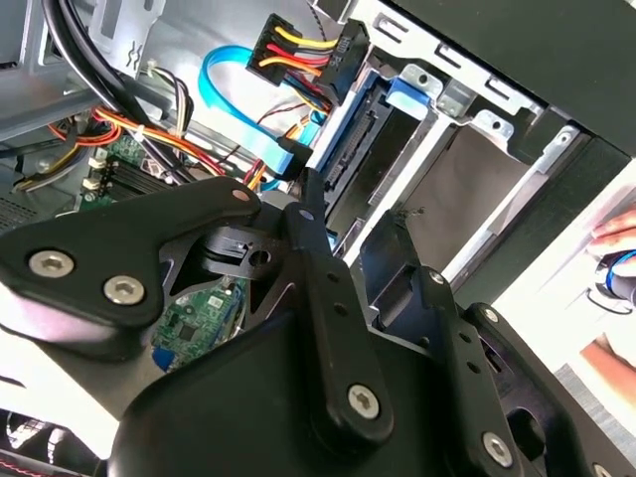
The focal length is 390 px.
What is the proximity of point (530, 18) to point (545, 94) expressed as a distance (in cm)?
2.6

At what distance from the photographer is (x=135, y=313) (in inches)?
2.50

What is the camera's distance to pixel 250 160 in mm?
337

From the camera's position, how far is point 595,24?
127 mm

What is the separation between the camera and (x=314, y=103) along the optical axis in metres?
0.210

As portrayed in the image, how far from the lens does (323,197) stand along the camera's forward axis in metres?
0.134

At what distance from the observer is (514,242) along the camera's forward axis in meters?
0.166

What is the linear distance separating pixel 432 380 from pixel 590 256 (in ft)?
1.190

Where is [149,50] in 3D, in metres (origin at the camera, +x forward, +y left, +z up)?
(0.298, 0.128, 0.142)

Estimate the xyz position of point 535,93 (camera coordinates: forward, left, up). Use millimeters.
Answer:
(139, -78, 51)

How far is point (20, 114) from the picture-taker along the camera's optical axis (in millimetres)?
213

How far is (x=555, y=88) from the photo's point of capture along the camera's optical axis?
137mm

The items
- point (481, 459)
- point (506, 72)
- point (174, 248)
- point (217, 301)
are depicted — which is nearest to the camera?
point (481, 459)

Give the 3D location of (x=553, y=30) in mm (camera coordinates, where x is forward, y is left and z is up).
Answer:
(128, -78, 68)

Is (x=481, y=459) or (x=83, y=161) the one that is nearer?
(x=481, y=459)

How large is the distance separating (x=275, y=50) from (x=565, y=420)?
149 mm

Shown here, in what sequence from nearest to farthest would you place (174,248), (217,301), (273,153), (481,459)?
(481,459), (174,248), (273,153), (217,301)

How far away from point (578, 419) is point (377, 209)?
115mm

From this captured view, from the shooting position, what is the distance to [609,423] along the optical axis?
5.531ft

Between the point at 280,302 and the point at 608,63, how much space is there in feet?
0.447

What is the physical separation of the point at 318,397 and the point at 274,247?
0.053 meters

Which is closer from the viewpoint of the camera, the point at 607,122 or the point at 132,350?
the point at 132,350

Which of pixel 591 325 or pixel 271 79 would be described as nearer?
pixel 271 79
